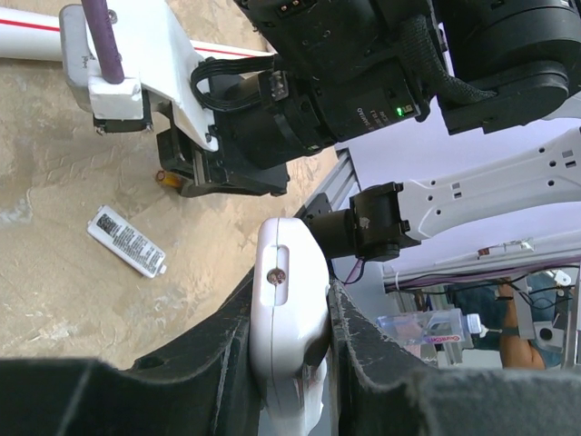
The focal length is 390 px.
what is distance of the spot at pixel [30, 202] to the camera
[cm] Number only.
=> 22.7
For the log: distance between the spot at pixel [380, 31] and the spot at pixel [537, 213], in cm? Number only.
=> 70.7
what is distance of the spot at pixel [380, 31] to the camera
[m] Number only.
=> 0.167
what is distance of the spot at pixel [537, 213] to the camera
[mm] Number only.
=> 716
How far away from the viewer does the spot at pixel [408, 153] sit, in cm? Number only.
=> 73.1
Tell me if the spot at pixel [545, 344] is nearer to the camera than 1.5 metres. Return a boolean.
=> true
